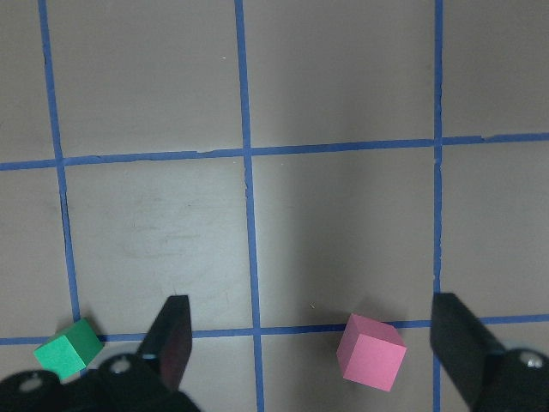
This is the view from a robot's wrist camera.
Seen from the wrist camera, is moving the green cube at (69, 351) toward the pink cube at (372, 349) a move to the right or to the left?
right

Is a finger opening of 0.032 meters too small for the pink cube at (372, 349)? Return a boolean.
true

